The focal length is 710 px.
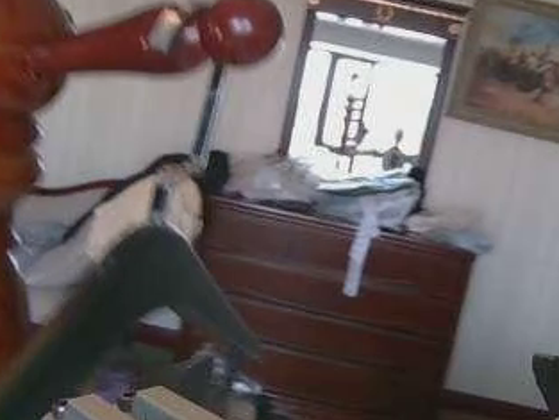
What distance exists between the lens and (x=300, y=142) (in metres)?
3.344

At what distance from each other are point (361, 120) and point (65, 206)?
1.480m

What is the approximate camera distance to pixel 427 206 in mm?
3361

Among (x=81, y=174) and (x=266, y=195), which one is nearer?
(x=266, y=195)

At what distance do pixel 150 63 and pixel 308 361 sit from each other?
9.298 ft

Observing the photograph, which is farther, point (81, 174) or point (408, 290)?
point (81, 174)

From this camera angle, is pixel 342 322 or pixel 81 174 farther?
pixel 81 174

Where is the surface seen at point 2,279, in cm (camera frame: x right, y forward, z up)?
(-13.5, 35.7, -3.4)

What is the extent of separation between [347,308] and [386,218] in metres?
0.414

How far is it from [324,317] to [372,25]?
1.351m

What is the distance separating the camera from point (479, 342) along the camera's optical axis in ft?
11.259

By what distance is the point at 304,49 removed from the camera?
3283mm

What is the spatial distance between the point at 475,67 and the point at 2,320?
315.2 centimetres

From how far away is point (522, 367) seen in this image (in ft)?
11.207

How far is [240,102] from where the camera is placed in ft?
11.126

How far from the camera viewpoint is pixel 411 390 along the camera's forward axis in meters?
2.993

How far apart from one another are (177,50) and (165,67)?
0.011 metres

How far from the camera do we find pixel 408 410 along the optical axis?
3.008 metres

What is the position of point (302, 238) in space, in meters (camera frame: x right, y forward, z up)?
(0.103, 2.956, -0.120)

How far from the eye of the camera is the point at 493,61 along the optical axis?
3223 millimetres

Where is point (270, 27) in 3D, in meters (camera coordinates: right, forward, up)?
(-0.003, 0.274, 0.071)
